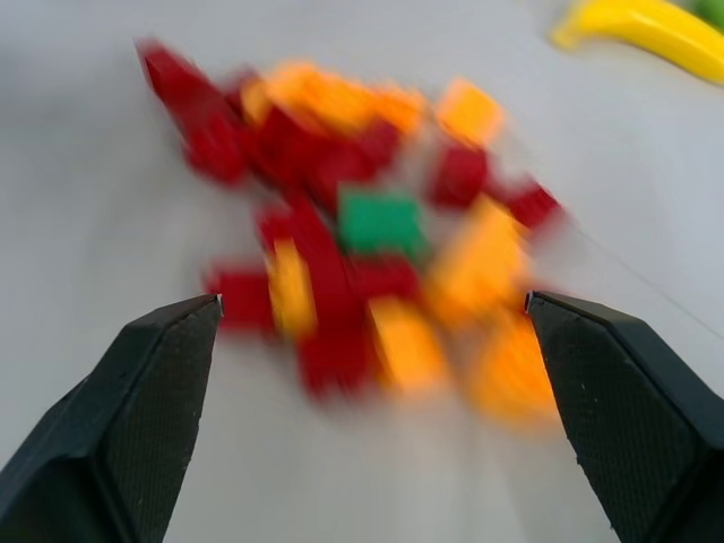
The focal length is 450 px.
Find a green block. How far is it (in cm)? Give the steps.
Position in the image: (382, 221)
Edges: (339, 220), (419, 226)
Span in pixels = √((419 − 339)² + (226 − 220)²) = 80 px
Actual span ≈ 3.8 cm
Distance = focal length × actual span / span in pixels = 450 × 3.8 / 80 = 21.4 cm
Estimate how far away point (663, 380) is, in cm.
6.3
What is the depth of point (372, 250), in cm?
20.3
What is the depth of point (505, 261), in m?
0.204
